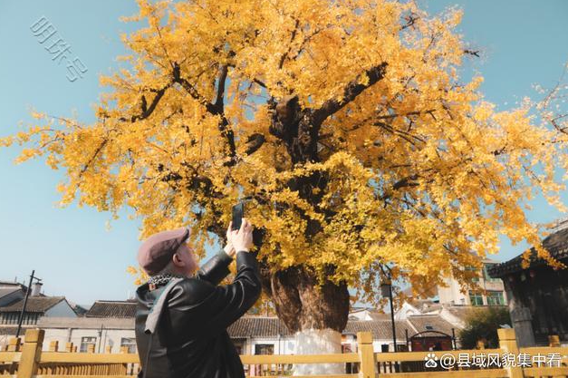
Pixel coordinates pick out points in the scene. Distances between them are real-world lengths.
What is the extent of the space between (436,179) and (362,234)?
2094mm

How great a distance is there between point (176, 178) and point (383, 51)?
5152mm

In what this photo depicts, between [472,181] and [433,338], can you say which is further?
[433,338]

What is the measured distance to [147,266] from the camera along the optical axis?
5.99 ft

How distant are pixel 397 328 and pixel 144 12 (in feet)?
118

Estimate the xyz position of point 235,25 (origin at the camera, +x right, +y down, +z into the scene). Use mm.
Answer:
(-1184, -4014, 8718)

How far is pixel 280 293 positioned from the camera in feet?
29.2

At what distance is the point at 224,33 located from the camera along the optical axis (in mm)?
8601

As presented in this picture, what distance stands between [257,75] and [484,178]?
6203 millimetres

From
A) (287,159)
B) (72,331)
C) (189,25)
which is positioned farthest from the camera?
(72,331)

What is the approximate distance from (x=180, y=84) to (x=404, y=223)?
6.05 meters

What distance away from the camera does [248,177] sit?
7447 mm

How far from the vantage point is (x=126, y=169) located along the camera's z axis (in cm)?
688

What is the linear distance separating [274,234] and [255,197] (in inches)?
64.1

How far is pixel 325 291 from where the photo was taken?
8323 millimetres

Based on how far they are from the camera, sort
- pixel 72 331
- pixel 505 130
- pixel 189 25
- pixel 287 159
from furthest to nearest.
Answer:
pixel 72 331
pixel 287 159
pixel 189 25
pixel 505 130

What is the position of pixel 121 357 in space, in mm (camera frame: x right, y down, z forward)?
(-2015, 2094, 4411)

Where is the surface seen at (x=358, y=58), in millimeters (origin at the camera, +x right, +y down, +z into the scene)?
(1584, -2785, 7566)

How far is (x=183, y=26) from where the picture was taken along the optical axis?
28.2ft

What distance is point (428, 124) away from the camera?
816 cm

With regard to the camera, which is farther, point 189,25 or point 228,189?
point 189,25

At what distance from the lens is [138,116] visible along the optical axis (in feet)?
28.2

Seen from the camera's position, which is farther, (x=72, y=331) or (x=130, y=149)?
(x=72, y=331)
